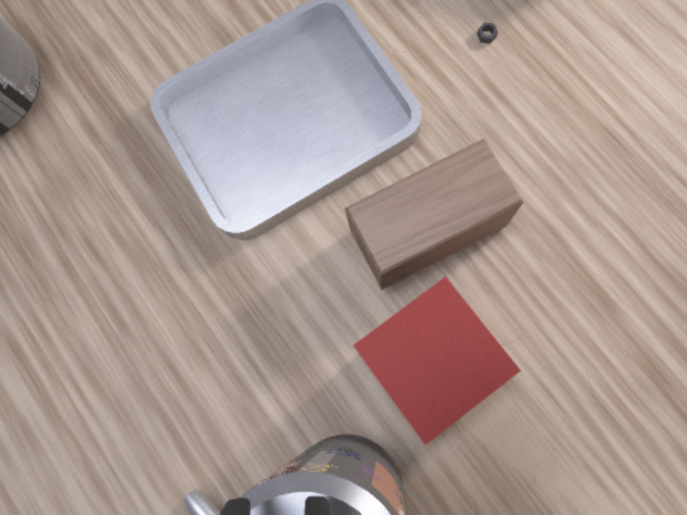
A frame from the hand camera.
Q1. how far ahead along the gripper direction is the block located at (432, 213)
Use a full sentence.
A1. The forward offset of the block located at (432, 213) from the gripper's fingertips along the tool axis is 13.3cm.

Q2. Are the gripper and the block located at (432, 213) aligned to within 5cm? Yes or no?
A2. no

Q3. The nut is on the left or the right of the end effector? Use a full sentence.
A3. Measured against the claw, the nut lies right.

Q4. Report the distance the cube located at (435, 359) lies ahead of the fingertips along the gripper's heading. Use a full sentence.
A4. The along-axis distance from the fingertips to the cube located at (435, 359) works out to 10.2cm.

